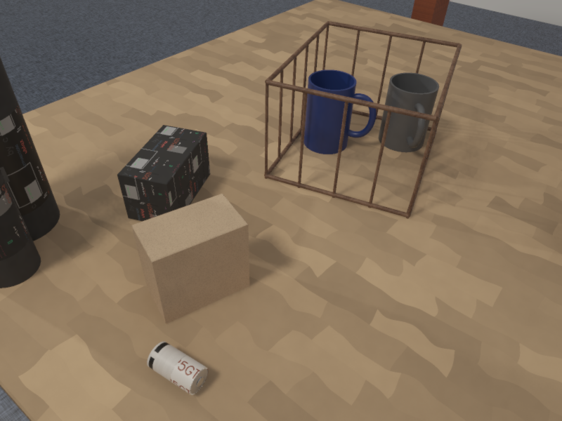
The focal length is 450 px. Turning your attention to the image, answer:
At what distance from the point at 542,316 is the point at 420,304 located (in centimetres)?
12.8

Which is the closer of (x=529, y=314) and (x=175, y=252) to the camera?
(x=175, y=252)

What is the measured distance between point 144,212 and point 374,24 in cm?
85.9

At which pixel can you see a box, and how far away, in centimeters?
[194,255], 42.3 centimeters

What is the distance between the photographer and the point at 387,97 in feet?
2.256

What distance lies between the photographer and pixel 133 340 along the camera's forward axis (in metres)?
0.445

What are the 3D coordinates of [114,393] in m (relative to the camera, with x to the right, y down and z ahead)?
(-0.148, 0.163, 0.404)

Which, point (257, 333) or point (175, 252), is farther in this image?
point (257, 333)

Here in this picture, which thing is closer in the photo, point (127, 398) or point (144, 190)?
point (127, 398)

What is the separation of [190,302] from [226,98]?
0.474 metres

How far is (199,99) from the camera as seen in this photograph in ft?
2.695

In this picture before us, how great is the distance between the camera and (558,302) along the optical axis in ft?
1.629

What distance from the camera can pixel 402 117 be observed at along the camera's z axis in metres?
0.676

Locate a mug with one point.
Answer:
(331,111)

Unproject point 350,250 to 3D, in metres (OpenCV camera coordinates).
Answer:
(0.083, 0.049, 0.546)

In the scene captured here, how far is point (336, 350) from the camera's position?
1.455 feet

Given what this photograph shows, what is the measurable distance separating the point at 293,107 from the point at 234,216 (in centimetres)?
28.3

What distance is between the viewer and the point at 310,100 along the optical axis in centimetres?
66.0

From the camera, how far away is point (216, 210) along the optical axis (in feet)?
1.485
